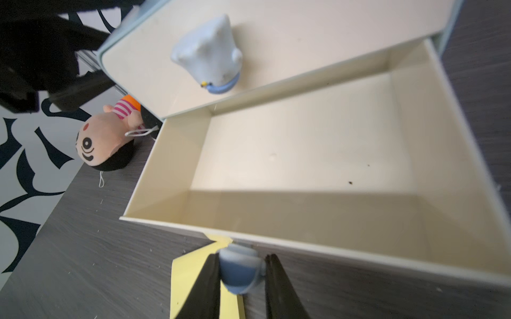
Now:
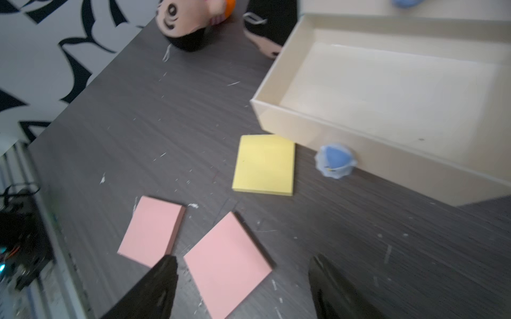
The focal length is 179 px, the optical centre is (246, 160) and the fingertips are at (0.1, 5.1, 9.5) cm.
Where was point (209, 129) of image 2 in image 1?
[142, 260]
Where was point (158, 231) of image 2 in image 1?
out of view
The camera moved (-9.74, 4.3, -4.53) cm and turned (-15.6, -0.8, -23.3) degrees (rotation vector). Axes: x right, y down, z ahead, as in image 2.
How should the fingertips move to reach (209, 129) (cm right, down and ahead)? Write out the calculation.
In image 1: (142, 260)
Lens distortion: small
Corrected for the turn = (142, 260) rotated by (15.6, 0.8, 23.3) degrees = (134, 161)
Parallax in x = 134 - 209 = -75 px
Pixels from centre = 134 - 246 = -112 px
Depth = (focal length * move right - pixels from centre * move ahead) / parallax = (179 * (-9.74) - (-112) * (-4.53)) / (-75) = (-1743.46 - 507.36) / (-75) = -2250.82 / (-75) = 30.0 cm
Right of the camera ~ -6.3 cm
Down from the camera ~ -4.8 cm
From the fingertips = (right, down, depth) - fingertips = (-6.3, -4.8, 30.0) - (0.1, 5.1, 9.5) = (-6.4, -9.9, 20.5) cm
Between the fingers? no
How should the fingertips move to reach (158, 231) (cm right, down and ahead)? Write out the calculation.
In image 1: out of view, so can't triangulate
Depth ~ 24.6 cm
Right of the camera ~ -12.2 cm
Down from the camera ~ 9.0 cm
From the fingertips = (right, down, depth) - fingertips = (-12.2, 9.0, 24.6) - (0.1, 5.1, 9.5) = (-12.3, 3.9, 15.1) cm
Between the fingers? no
